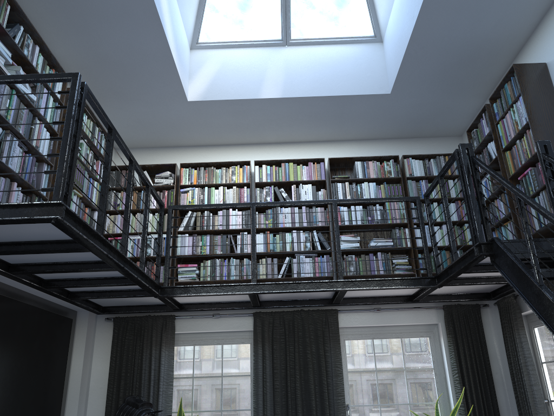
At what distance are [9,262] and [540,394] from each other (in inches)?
185

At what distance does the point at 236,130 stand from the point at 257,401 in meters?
3.07

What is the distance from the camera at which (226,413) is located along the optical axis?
16.8ft

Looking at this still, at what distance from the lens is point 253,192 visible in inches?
235

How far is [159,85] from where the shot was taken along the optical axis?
196 inches

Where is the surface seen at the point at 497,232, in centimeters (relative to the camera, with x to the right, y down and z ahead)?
(218, 43, 474)

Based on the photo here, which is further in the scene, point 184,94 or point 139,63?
point 184,94

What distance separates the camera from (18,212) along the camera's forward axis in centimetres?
252

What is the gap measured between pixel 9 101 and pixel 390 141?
4.41 meters

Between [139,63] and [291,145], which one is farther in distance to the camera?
[291,145]

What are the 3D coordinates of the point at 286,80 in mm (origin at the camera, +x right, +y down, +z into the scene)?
(106, -1200, 5343)

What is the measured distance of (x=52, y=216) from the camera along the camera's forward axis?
8.13 ft

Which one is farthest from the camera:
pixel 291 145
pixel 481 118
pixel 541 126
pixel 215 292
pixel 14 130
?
pixel 291 145

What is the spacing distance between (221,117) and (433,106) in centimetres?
246

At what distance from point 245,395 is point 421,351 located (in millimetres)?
2000

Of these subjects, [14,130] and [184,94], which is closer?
[14,130]

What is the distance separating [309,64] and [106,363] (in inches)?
157

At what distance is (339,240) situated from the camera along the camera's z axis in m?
4.73

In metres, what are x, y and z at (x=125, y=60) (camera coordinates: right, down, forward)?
(-1.45, -1.22, 4.60)

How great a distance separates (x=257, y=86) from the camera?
5.32 m

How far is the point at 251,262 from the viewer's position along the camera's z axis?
5.31m

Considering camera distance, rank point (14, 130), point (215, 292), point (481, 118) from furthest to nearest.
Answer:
point (481, 118), point (215, 292), point (14, 130)

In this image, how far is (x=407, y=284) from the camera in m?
4.56
